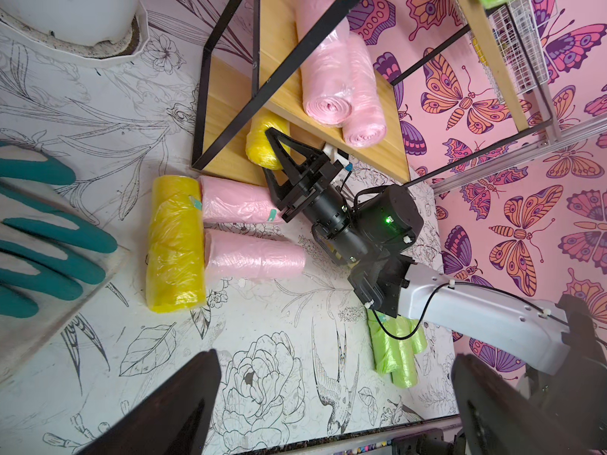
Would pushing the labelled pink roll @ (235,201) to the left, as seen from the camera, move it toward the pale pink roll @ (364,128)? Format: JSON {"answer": "no"}
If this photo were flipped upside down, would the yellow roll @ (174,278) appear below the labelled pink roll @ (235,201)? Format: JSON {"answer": "no"}
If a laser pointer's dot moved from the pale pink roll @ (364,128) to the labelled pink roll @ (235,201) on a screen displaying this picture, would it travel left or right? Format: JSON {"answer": "left"}
